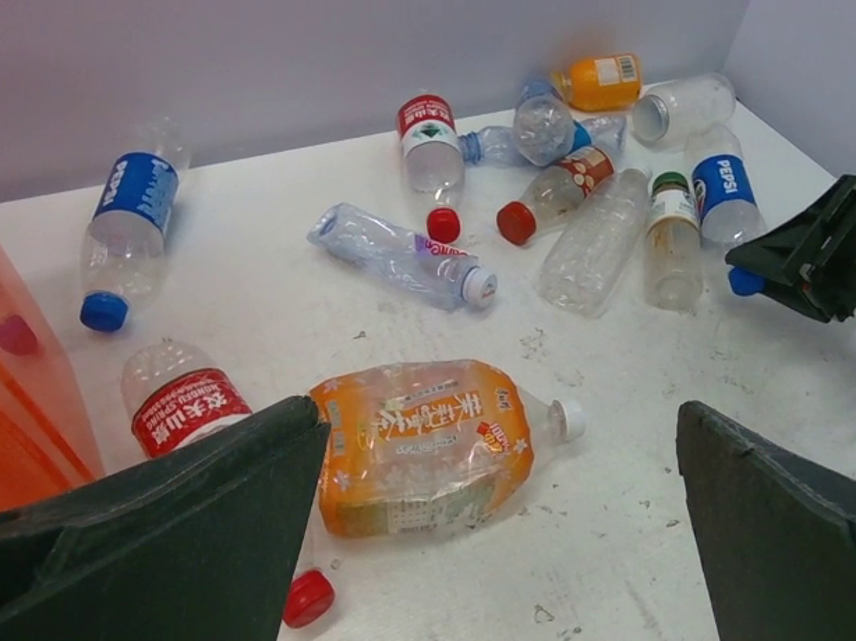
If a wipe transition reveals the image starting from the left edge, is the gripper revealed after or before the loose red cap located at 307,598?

after

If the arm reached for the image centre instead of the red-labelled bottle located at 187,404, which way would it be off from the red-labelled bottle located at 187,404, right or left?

right

